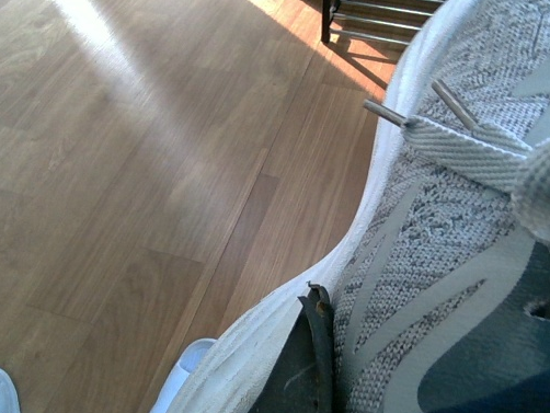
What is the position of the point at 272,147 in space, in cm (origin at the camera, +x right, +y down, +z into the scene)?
(-0.4, -10.1, 75.2)

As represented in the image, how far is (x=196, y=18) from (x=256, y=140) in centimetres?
44.5

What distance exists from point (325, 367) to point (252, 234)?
1.903ft

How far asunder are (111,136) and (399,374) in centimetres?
79.7

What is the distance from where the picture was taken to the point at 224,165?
28.87 inches

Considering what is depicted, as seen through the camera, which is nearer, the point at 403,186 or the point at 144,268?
the point at 403,186

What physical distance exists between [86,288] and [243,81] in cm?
48.0

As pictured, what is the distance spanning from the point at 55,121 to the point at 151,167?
23.5 centimetres

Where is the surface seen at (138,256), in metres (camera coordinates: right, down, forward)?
(-0.198, 0.073, 0.644)

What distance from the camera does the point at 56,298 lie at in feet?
2.008

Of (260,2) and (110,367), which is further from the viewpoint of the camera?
(260,2)

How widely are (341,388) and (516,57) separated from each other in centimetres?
8.1

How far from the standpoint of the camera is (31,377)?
554 millimetres

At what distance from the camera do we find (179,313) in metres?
0.590

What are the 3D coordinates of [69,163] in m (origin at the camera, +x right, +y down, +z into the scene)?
(-0.349, -0.073, 0.755)

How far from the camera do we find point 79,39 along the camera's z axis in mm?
983

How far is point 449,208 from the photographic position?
8.0 centimetres

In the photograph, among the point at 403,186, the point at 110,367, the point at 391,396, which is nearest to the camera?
the point at 391,396

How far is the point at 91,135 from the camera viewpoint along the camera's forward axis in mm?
792

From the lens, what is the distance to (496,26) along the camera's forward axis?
0.107 meters

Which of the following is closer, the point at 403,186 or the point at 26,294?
the point at 403,186

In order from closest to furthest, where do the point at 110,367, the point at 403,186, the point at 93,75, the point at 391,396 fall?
the point at 391,396 < the point at 403,186 < the point at 110,367 < the point at 93,75

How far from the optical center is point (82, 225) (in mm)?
680
